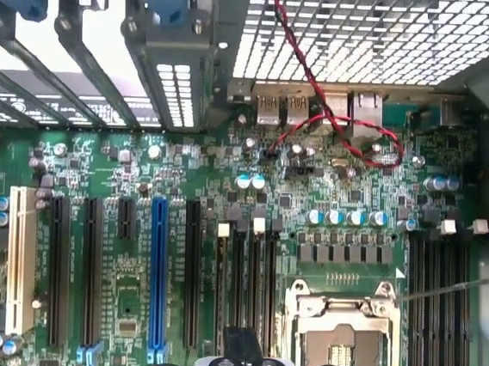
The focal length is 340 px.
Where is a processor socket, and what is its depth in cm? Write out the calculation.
Location: (352, 334)
Edge pixels: (281, 333), (399, 335)
Size in pixels = sqrt((399 - 281)**2 + (335 - 333)**2) = 118 px
True size ~ 7.7 cm
Depth = focal length * true size / size in pixels = 340 * 7.7 / 118 = 22.2 cm
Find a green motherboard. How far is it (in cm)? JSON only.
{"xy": [256, 242], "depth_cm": 20.9}
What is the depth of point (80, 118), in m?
0.195
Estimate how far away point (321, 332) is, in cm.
21.2
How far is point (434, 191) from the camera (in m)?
0.219
